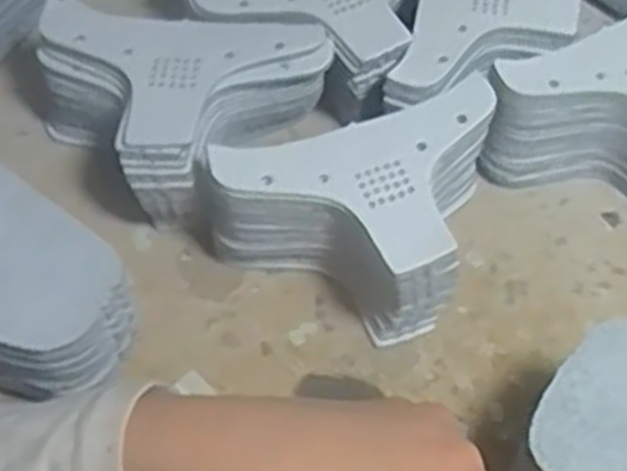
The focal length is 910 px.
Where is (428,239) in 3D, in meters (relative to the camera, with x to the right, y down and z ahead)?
(0.044, 0.001, 0.343)

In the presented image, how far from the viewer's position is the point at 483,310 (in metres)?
0.391

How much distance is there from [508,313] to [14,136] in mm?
242

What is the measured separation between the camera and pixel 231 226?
14.60 inches

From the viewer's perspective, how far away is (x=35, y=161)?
43.2 cm

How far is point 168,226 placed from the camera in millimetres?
408

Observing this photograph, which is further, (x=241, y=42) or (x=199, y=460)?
(x=241, y=42)

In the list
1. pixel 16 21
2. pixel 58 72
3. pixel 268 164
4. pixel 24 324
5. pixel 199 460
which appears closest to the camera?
pixel 199 460

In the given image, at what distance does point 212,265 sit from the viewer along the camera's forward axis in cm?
39.9

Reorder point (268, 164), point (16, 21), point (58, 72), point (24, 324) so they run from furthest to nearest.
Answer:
point (16, 21)
point (58, 72)
point (268, 164)
point (24, 324)

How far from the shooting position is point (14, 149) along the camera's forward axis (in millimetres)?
434

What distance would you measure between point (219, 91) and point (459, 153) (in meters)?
0.105

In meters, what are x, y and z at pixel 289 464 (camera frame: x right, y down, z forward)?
(-0.007, 0.063, 0.256)

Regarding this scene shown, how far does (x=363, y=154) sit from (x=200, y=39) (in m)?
0.092

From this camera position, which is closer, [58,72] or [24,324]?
[24,324]

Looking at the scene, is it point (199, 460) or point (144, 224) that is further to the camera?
point (144, 224)

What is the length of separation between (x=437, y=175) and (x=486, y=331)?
70 mm

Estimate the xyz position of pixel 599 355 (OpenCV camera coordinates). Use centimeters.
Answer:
(9.9, 4.1, 31.1)

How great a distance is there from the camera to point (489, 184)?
0.424m

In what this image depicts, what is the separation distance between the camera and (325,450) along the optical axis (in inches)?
10.20

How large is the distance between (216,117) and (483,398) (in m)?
0.163

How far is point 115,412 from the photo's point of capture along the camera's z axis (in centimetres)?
26.6

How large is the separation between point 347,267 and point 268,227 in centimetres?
3.8
